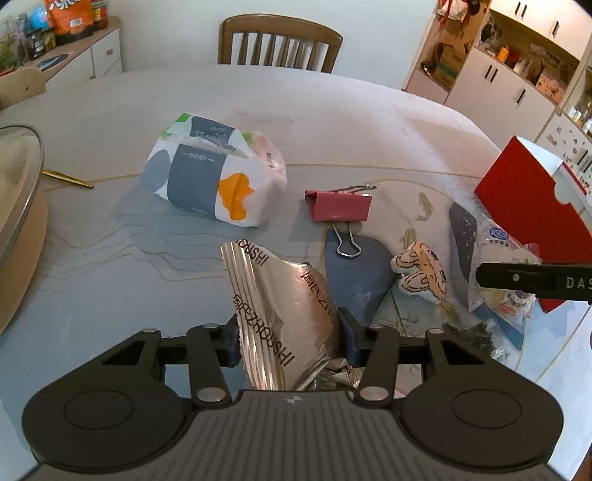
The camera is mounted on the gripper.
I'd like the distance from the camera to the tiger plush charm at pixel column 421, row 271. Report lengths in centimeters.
19.2 centimeters
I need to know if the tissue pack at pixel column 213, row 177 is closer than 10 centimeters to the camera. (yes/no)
no
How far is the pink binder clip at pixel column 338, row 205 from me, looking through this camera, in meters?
0.229 meters
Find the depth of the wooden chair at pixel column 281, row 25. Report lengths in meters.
0.802 meters
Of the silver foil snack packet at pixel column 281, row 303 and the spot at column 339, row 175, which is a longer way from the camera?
the spot at column 339, row 175
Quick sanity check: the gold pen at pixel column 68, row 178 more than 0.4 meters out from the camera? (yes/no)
no
